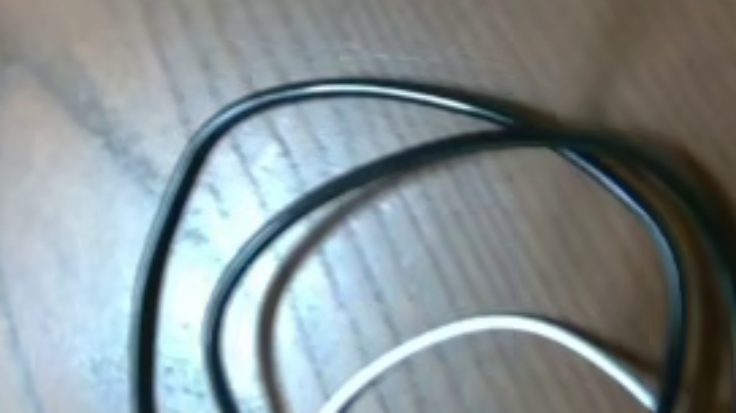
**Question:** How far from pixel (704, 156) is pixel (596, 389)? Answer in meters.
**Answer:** 0.055

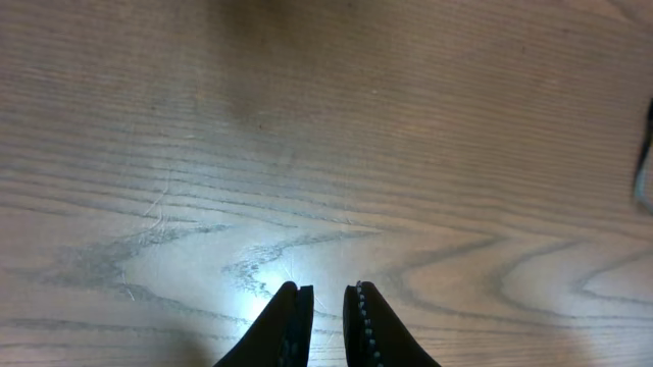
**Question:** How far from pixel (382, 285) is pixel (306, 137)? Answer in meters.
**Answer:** 0.130

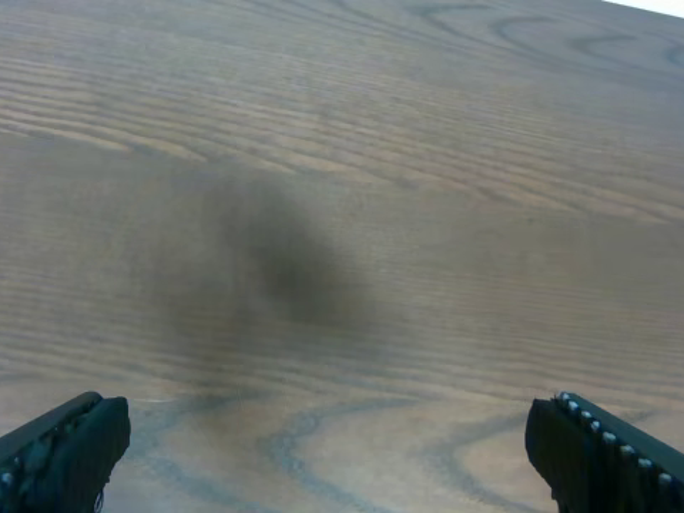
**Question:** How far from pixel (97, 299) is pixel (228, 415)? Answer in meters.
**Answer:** 0.120

